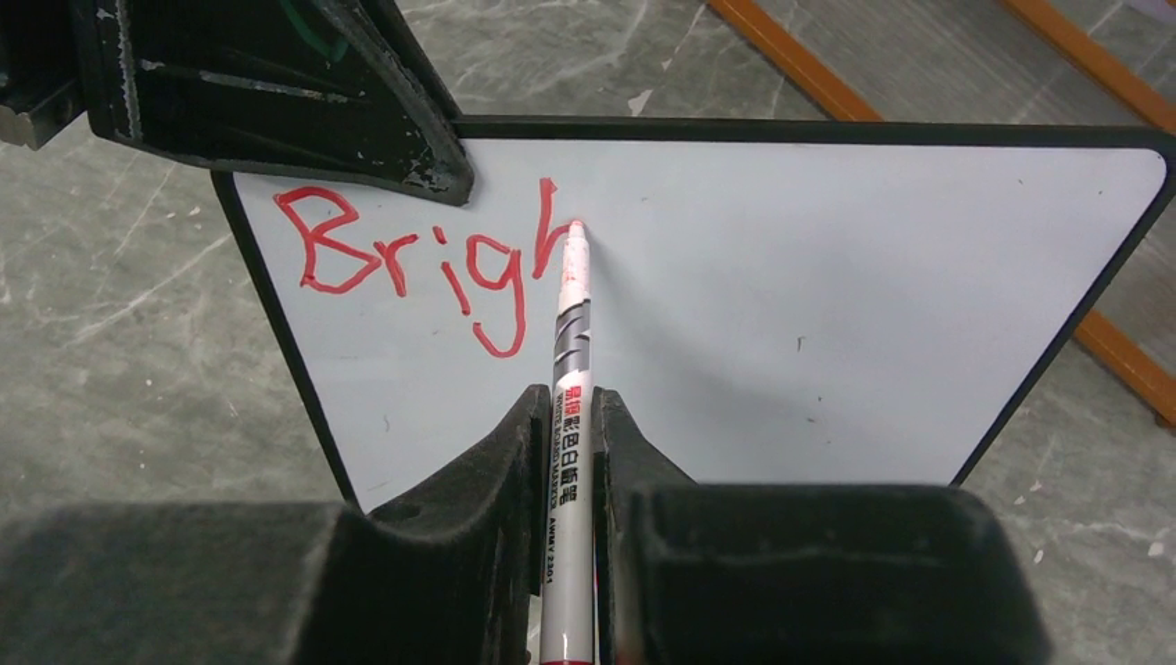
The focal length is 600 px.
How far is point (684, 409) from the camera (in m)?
0.247
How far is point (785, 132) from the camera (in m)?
0.173
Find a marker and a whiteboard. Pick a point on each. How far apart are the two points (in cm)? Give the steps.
Marker: at (569, 599), depth ≈ 11.2 cm
Whiteboard: at (843, 284), depth ≈ 21.0 cm
Difference in the image plane ≈ 11.2 cm
Depth difference = 21.0 − 11.2 = 9.8 cm
Straight-line distance = √(difference in the image plane² + depth difference²) = √(11.2² + 9.8²) = 14.9 cm
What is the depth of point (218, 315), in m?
0.337
